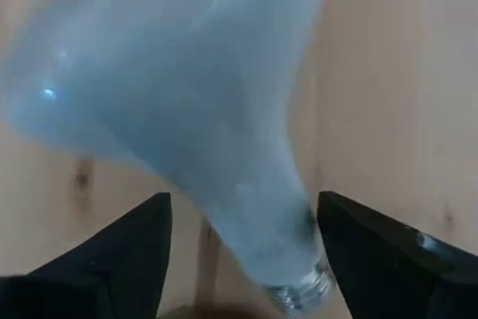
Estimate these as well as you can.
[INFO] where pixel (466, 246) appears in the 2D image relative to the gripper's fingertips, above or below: below
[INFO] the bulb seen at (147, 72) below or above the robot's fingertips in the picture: above
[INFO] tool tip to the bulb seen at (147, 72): 7cm
